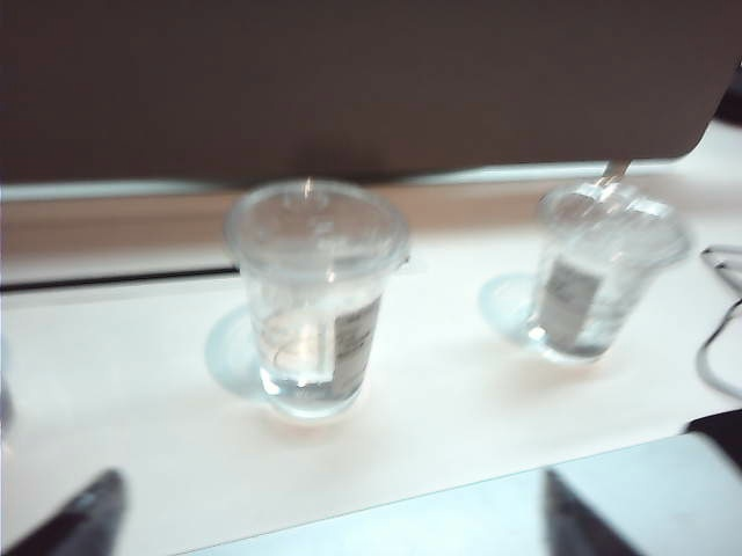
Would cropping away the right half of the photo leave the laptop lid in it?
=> No.
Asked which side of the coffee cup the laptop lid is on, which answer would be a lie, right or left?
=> Left.
